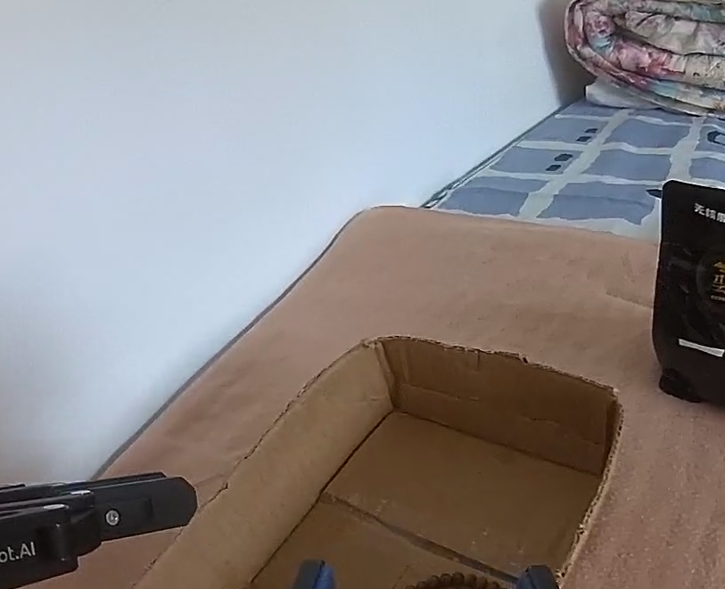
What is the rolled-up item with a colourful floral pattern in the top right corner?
It looks like a rolled or folded quilt.
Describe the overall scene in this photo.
An open cardboard box sits on a pinkish-brown blanket spread over what looks like a bed beside a plain white wall. A black pouch with printed writing stands to the right, and a floral quilt is rolled up at the back on a blue and white patterned sheet. Dark gripper parts show at the left and bottom edges, and a bit of a brown beaded item is visible in the box.
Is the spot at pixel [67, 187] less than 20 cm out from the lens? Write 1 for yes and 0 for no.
0
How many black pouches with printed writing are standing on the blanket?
There is one black pouch.
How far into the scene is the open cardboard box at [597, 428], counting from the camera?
I'd say 26.6 cm.
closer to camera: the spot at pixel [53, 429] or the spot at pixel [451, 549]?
That would be the spot at pixel [451, 549].
